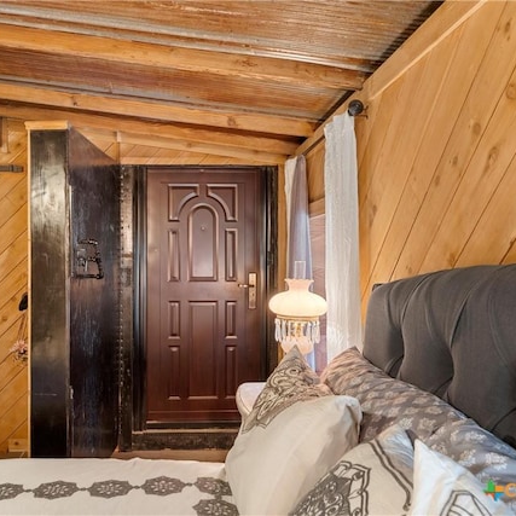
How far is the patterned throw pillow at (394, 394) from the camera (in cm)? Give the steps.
Edge pixels: (321, 374), (467, 418)
True size: about 32.3 cm
Size in pixels = sqrt((467 - 321)^2 + (418 - 374)^2) = 152 px
Focal length: about 430 px
Depth = focal length * true size / size in pixels = 430 * 32.3 / 152 = 91.4 cm
